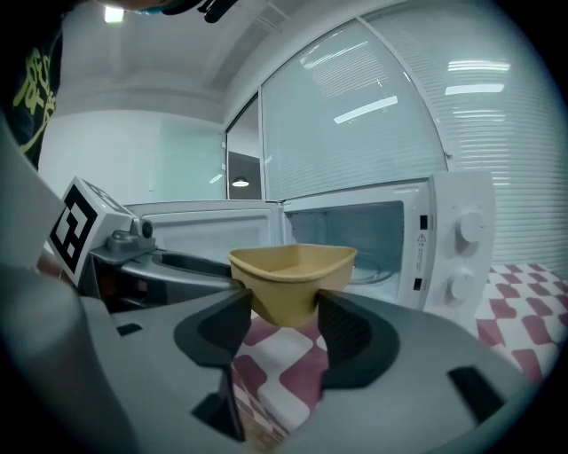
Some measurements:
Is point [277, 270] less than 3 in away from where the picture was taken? no
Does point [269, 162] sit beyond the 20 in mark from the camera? yes
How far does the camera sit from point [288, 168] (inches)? 31.3 in
